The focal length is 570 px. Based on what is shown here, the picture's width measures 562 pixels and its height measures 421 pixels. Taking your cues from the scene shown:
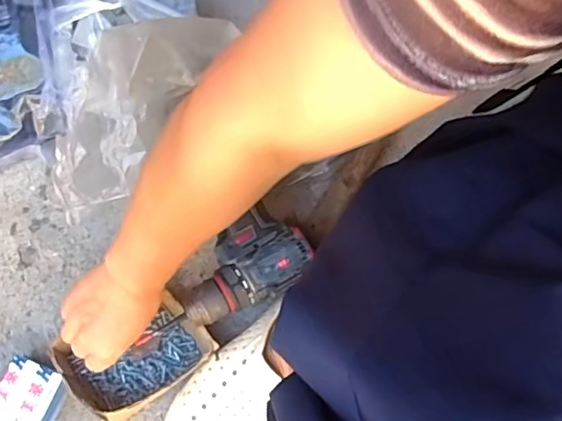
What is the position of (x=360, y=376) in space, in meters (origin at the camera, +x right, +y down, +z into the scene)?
(0.028, 0.061, 0.214)

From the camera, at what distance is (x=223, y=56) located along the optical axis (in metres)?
0.31

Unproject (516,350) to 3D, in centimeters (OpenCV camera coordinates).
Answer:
(8.8, 5.4, 23.2)

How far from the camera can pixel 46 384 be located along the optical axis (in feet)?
1.75

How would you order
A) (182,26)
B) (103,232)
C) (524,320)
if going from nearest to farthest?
1. (524,320)
2. (182,26)
3. (103,232)

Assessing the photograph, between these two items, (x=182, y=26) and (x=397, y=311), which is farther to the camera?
(x=182, y=26)

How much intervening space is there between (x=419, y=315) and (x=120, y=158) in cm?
37.3

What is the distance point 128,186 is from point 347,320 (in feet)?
1.23

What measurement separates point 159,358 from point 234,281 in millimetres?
125

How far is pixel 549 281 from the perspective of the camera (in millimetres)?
265

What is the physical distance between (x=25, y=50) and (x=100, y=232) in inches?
8.37

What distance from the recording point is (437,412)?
20.2 centimetres

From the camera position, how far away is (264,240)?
56.5 cm

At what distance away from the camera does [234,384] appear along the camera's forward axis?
1.757 feet

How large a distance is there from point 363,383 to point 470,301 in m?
0.07

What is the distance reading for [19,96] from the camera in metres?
0.58

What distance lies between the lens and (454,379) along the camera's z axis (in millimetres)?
214

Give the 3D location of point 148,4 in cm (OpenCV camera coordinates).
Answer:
(-14.4, -22.3, 60.7)

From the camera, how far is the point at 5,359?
57.0 cm

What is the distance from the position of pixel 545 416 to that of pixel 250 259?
0.37 meters

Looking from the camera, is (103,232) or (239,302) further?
(103,232)

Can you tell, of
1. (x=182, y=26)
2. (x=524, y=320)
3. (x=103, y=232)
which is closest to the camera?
(x=524, y=320)
